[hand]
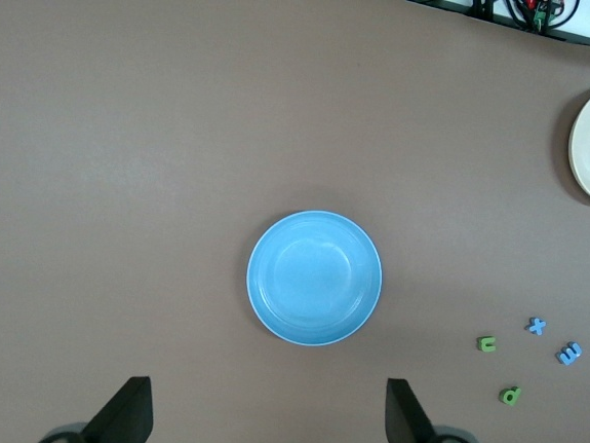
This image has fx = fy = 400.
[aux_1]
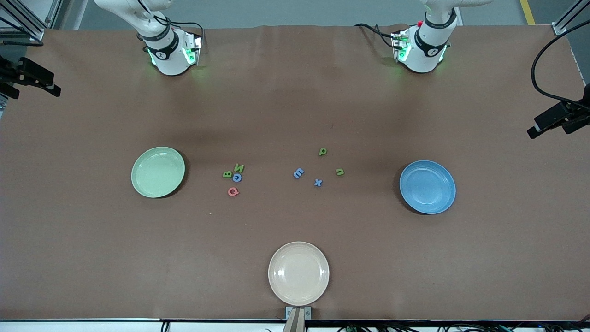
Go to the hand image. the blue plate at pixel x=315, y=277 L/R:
Right
